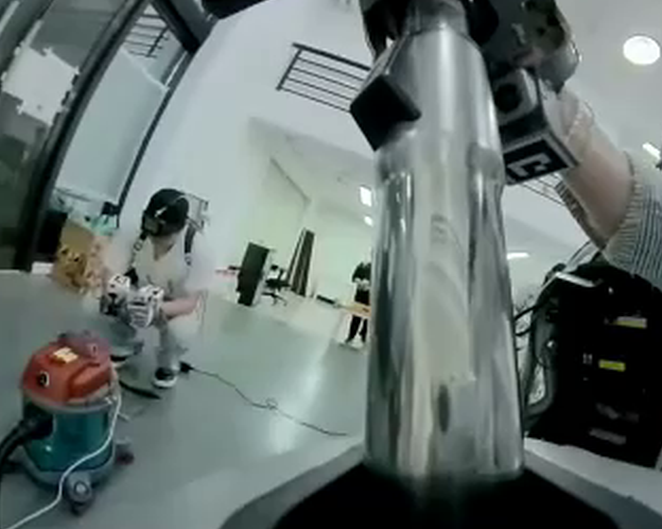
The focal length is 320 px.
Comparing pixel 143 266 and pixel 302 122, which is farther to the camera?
pixel 302 122

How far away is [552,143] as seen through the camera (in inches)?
6.36

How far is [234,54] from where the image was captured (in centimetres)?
352.6

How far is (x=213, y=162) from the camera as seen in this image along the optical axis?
4.111m

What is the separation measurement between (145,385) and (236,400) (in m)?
0.512

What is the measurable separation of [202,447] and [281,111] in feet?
13.548

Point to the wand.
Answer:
(440, 272)

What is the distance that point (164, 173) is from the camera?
3370mm

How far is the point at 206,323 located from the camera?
3.217 meters

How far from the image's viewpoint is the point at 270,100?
14.306 feet

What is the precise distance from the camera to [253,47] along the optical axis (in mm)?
3756

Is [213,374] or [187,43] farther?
[187,43]

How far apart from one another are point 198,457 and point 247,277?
186.07 inches

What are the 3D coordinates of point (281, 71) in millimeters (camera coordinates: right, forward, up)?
(-866, 4576, 2834)

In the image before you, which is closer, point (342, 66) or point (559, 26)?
point (559, 26)

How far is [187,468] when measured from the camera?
1159 mm

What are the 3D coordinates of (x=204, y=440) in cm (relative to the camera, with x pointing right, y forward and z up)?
(-60.9, 138.0, -77.2)

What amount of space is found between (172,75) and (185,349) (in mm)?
3138
